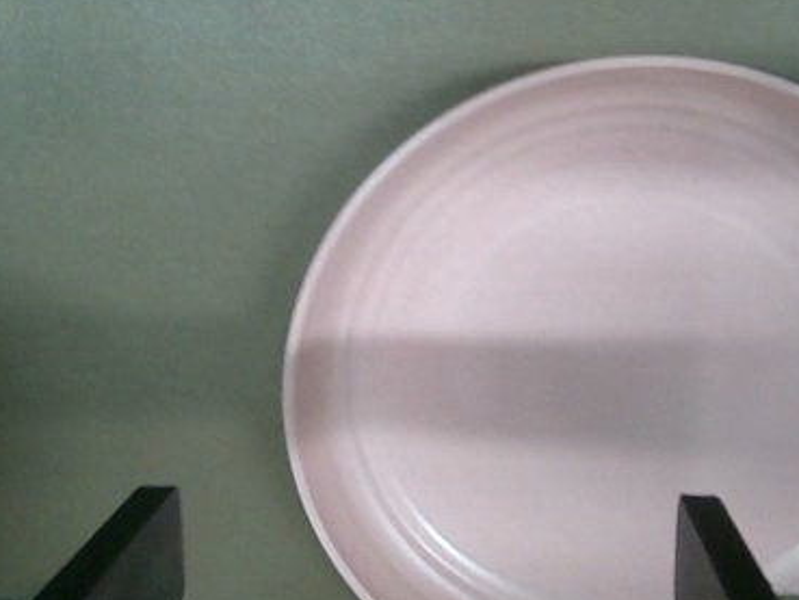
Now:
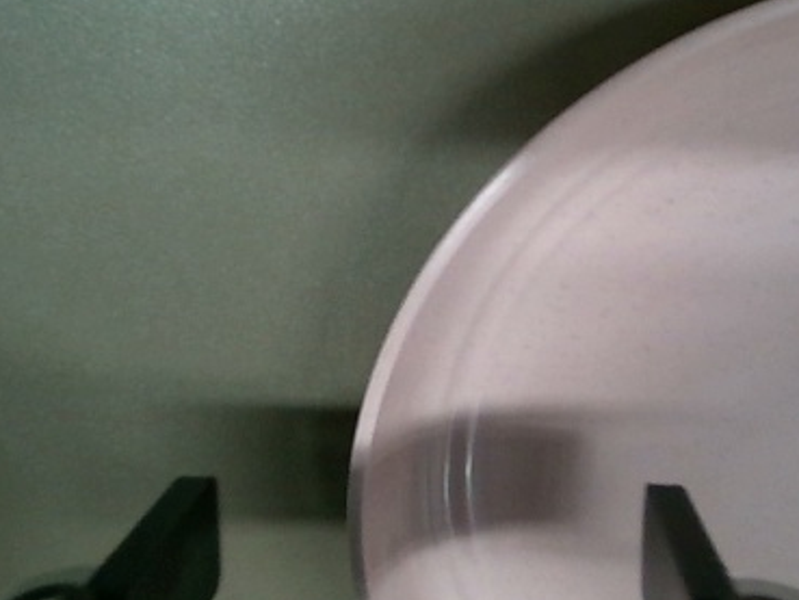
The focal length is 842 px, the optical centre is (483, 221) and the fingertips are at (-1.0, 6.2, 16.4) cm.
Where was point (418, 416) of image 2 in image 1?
[330, 340]
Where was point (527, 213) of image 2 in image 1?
[399, 204]
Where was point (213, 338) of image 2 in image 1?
[202, 291]
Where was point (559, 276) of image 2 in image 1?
[423, 248]
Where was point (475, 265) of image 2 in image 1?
[364, 237]
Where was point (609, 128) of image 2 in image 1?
[447, 146]
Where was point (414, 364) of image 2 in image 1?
[324, 304]
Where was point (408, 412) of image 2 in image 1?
[322, 337]
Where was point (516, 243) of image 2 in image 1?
[393, 224]
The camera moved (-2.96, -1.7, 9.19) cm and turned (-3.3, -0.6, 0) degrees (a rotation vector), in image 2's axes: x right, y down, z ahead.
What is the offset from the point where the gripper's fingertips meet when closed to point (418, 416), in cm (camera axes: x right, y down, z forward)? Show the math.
In image 1: (330, 340)
Lens distortion: small
Corrected for the turn = (330, 340) rotated by (3.3, 0.6, 0) degrees = (340, 291)
Disparity in y = 291 − 416 = -125 px
Pixels from centre = 291 − 221 = 70 px
Depth = (focal length × move down − pixels from centre × move ahead) / disparity = (842 × (-1.7) − 70 × 9.19) / (-125) = (-1431.4 − 643.3) / (-125) = -2074.7 / (-125) = 16.6 cm
Right of the camera = (x − centre x) × depth / focal length = (418 − 483) × 16.6 / 842 = -1.3 cm
Down from the camera = (y − centre y) × depth / focal length = (416 − 221) × 16.6 / 842 = 3.8 cm
From the fingertips = (right, down, depth) − fingertips = (-1.3, 3.8, 16.6) − (-1.0, 6.2, 16.4) = (-0.3, -2.4, 0.2) cm
Between the fingers? no
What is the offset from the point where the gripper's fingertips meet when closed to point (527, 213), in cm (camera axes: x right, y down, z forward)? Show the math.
In image 1: (399, 204)
Lens distortion: small
Corrected for the turn = (399, 204) rotated by (3.3, 0.6, 0) degrees = (408, 155)
Disparity in x = 408 − 527 = -119 px
Pixels from centre = 408 − 483 = -75 px
Depth = (focal length × move right − pixels from centre × move ahead) / disparity = (842 × (-2.96) − (-75) × 9.19) / (-119) = (-2492.32 − (-689.25)) / (-119) = -1803.07 / (-119) = 15.2 cm
Right of the camera = (x − centre x) × depth / focal length = (527 − 483) × 15.2 / 842 = 0.8 cm
Down from the camera = (y − centre y) × depth / focal length = (213 − 221) × 15.2 / 842 = -0.1 cm
From the fingertips = (right, down, depth) − fingertips = (0.8, -0.1, 15.2) − (-1.0, 6.2, 16.4) = (1.8, -6.3, -1.2) cm
Between the fingers? no
